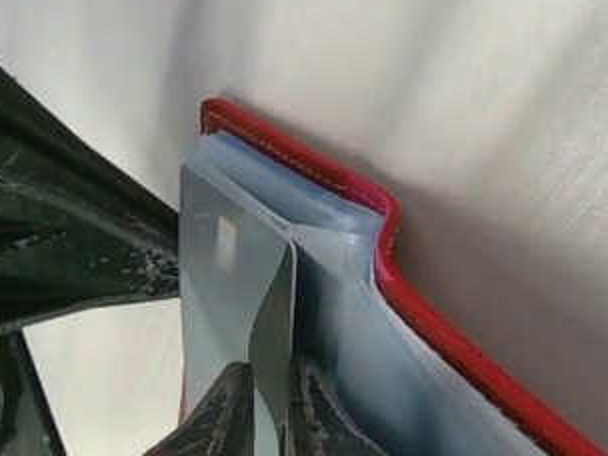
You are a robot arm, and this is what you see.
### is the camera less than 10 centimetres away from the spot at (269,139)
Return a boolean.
false

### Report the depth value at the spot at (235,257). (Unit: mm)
158 millimetres

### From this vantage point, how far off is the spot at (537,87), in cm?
11.7 centimetres

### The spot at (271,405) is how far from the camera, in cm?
14.9 centimetres

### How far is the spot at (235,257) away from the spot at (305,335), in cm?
2.4 centimetres

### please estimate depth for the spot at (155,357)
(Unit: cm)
24.8 centimetres

